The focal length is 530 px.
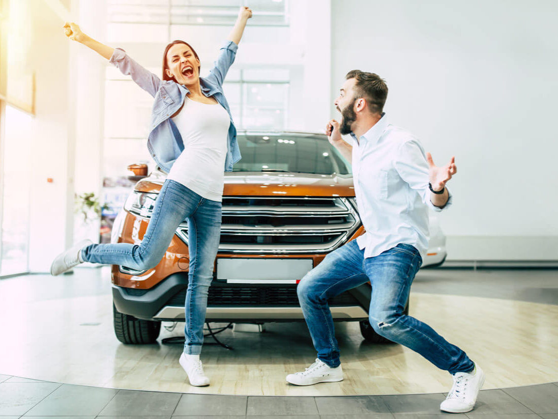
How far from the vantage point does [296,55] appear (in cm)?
998

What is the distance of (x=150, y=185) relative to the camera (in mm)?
2726

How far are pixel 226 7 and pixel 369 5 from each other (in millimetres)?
4288

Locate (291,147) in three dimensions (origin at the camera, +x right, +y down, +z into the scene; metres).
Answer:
(0.08, -0.41, 3.50)

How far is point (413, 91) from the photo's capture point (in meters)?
9.52

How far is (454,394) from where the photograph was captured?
2067 millimetres

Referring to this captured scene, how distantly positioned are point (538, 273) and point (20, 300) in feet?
24.6

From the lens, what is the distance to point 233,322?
2.64 m

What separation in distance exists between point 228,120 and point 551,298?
4.53 m

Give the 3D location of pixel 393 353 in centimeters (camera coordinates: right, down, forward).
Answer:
(67, 83, 307)

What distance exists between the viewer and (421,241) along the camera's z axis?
6.91ft

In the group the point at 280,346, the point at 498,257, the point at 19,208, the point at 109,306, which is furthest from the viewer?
the point at 498,257

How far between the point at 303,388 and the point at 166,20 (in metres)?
11.7

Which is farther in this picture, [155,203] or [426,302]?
[426,302]

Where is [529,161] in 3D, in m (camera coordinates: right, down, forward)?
(4.43, -0.85, 9.38)

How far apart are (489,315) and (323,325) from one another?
2589 millimetres

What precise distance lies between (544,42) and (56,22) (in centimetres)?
825

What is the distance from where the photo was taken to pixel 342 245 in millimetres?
2583

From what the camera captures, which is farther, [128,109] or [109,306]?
[128,109]

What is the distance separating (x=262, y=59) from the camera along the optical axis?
1002 cm

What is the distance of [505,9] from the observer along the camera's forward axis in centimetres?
960

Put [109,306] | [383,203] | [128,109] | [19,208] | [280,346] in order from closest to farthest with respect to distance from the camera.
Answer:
[383,203] → [280,346] → [109,306] → [19,208] → [128,109]

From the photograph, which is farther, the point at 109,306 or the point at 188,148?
the point at 109,306
